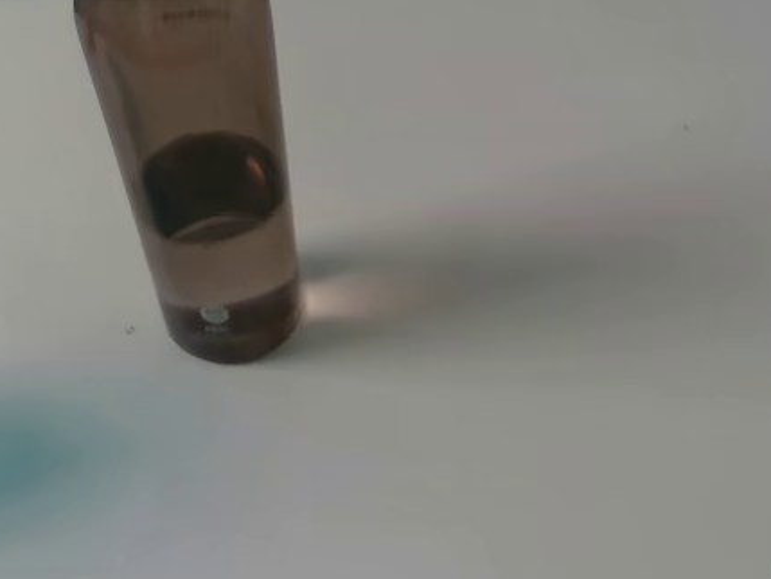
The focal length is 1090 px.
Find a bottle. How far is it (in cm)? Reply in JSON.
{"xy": [173, 8], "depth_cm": 28.6}
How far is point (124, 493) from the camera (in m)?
0.372
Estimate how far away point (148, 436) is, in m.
0.387
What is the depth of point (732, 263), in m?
0.423
